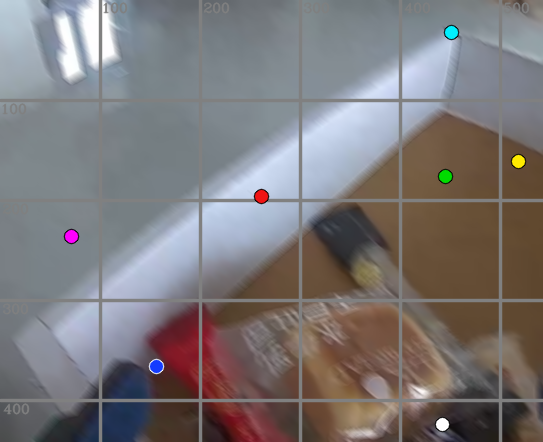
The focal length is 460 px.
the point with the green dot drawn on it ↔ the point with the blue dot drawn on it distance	11.6 inches
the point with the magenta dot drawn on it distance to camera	48.0 inches
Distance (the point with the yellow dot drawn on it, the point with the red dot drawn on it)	10.8 inches
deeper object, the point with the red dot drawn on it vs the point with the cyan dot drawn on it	the point with the cyan dot drawn on it
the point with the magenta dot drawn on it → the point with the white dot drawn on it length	47.4 inches
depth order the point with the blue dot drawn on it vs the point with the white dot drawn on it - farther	the point with the blue dot drawn on it
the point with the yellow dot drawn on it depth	16.1 inches
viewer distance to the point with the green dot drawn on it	15.7 inches
